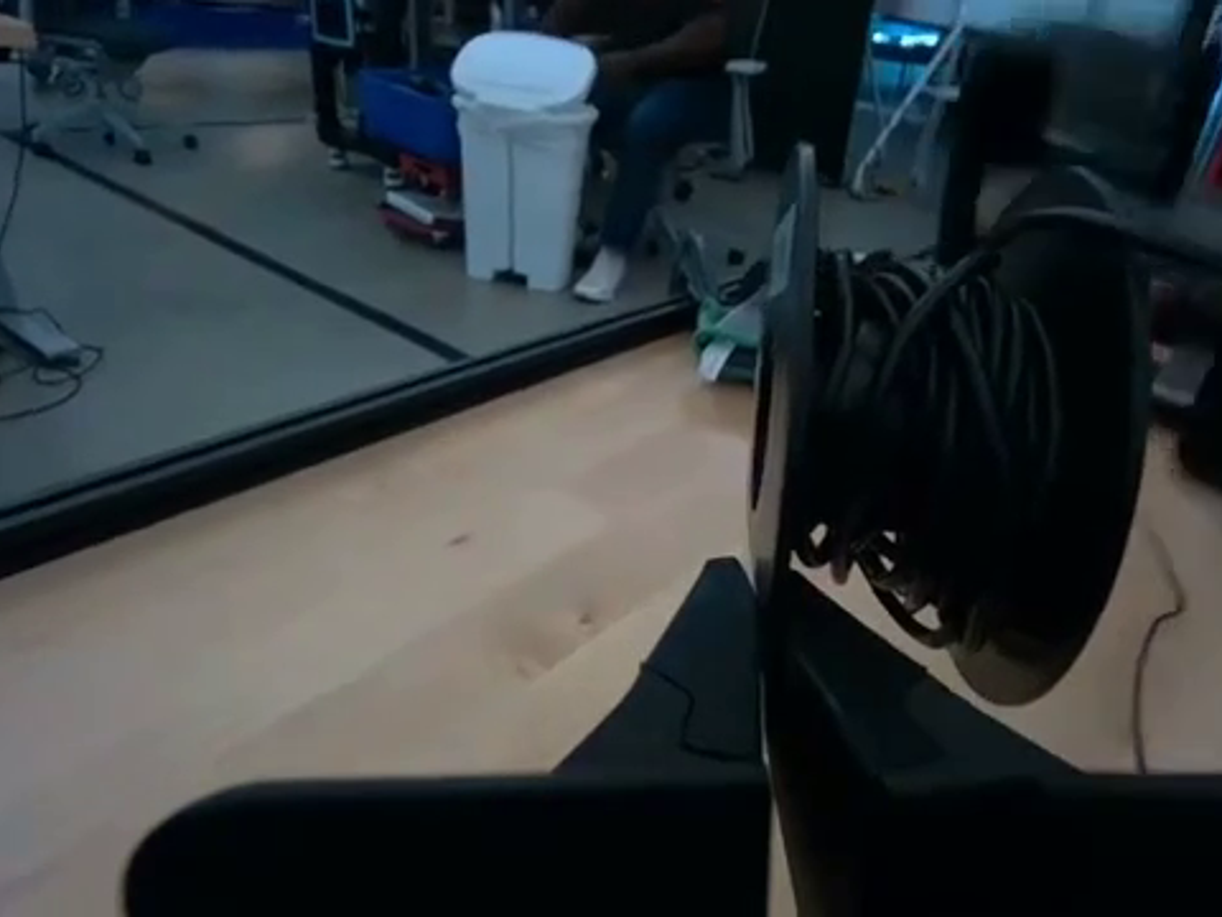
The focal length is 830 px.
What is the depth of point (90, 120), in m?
3.579
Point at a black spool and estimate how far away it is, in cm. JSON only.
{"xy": [1067, 268], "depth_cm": 11.4}
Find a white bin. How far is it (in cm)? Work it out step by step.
Pixel: (523, 75)
Opposite edges: (464, 161), (584, 161)
Size in pixels = 584 − 464 = 120 px
Real size ≈ 39.4 cm
Distance from the camera = focal length × real size ÷ size in pixels = 830 × 39.4 ÷ 120 = 272.5 cm
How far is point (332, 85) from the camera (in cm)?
355.7
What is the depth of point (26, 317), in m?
2.109
